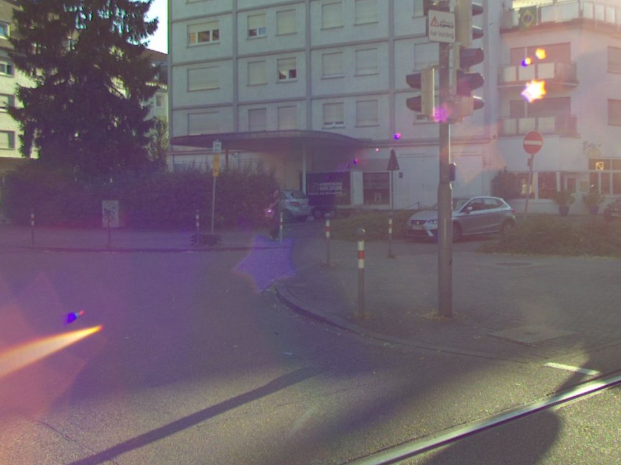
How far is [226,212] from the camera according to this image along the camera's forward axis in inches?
968

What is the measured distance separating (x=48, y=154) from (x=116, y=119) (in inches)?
150

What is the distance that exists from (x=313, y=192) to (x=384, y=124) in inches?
238

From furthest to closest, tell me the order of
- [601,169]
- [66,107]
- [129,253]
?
[601,169] > [66,107] > [129,253]

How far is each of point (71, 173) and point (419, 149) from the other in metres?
18.5

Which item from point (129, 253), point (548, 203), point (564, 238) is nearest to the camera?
point (564, 238)

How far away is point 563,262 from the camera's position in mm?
12846

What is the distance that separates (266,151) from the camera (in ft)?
110

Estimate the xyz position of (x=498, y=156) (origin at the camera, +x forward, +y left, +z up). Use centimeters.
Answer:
(3545, -1050, 417)

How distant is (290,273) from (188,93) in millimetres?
31865

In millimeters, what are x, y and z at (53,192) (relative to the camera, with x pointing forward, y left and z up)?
(25115, 10266, 1570)

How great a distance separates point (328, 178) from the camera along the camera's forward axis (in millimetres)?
33037

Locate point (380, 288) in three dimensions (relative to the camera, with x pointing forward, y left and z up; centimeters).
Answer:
(981, -106, -82)

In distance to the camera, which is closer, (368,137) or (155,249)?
(155,249)

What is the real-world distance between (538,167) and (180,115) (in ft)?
74.7

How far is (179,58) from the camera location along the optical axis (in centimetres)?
4175

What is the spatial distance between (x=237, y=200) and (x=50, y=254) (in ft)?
26.0

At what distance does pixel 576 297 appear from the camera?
27.7ft

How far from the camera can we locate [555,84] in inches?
1340

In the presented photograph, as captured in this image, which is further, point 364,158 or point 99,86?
point 364,158

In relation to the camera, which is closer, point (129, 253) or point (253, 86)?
point (129, 253)

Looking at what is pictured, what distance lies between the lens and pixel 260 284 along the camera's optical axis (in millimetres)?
10940

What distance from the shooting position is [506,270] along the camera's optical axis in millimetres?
11613
